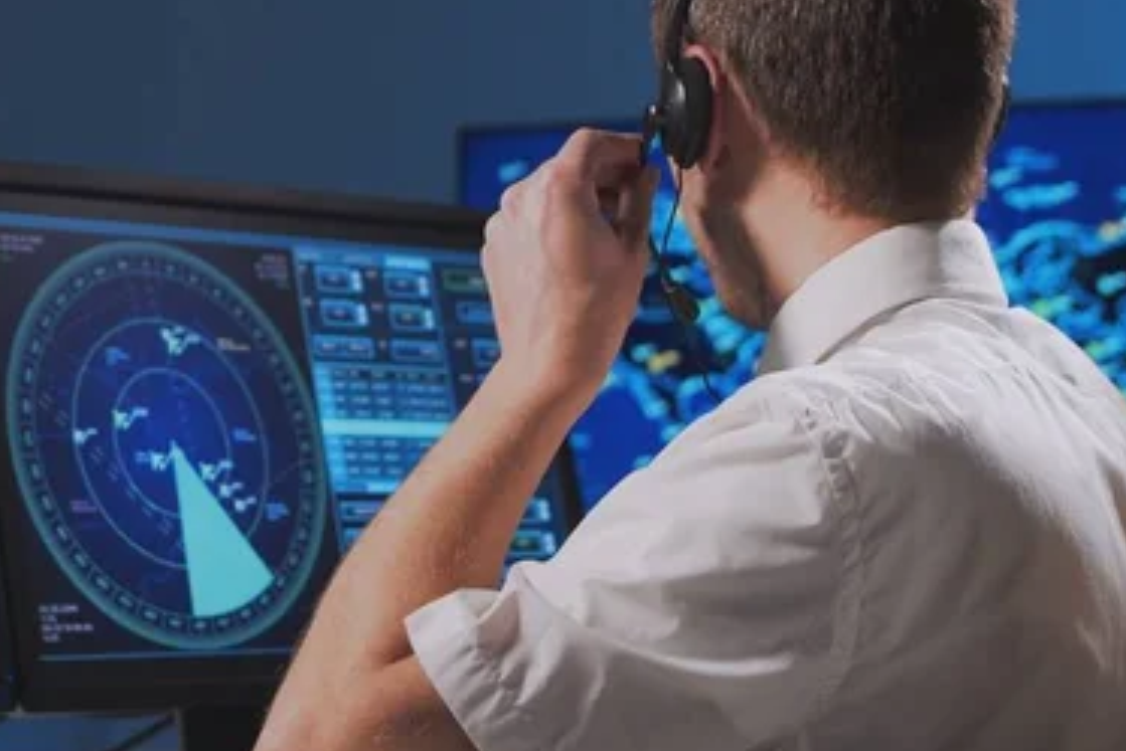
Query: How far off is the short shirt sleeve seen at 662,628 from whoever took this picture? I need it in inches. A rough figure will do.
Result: ~68 in
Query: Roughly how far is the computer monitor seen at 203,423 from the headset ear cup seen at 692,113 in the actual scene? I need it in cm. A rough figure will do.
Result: ~60 cm
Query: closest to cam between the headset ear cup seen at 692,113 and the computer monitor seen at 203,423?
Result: The headset ear cup
